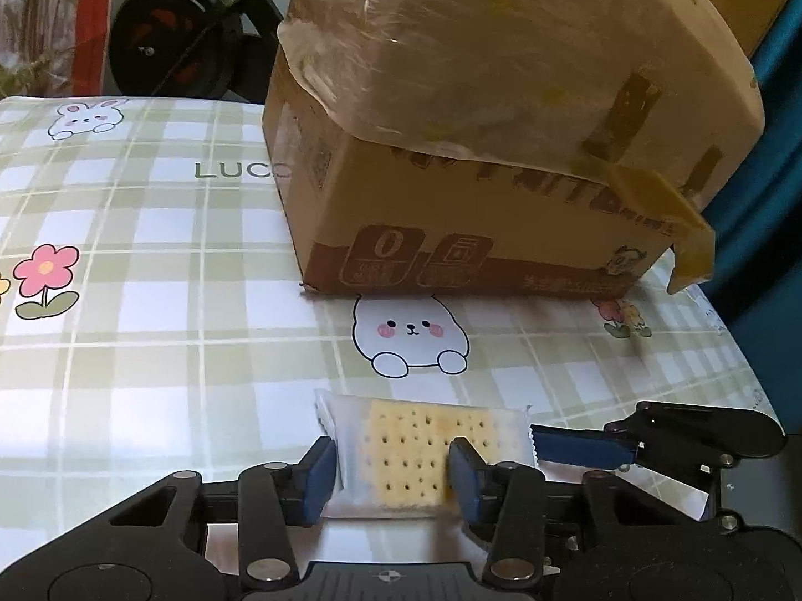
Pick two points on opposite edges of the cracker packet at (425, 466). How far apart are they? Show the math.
Real span ≈ 4.6 cm
Edge pixels: (425, 402), (425, 515)
Apparent span = 515 - 402 = 113 px
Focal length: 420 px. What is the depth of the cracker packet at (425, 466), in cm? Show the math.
Distance from the camera = focal length × real span / apparent span = 420 × 4.6 / 113 = 17.1 cm
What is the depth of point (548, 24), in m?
0.11
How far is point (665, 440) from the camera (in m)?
0.16
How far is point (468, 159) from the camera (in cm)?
16.0
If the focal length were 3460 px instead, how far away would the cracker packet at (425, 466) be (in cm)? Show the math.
Distance from the camera = focal length × real span / apparent span = 3460 × 4.6 / 113 = 140.8 cm
